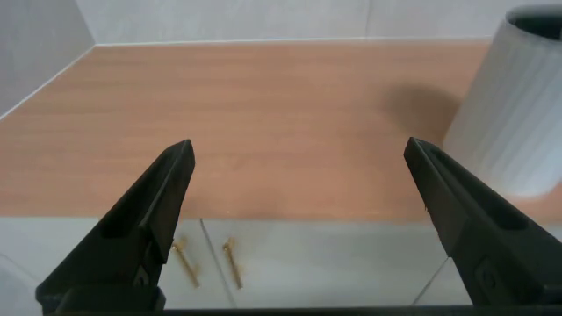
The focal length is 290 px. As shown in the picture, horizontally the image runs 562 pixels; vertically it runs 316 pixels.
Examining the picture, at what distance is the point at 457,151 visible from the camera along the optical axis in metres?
0.357

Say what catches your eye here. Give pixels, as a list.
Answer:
- holder (515, 104)
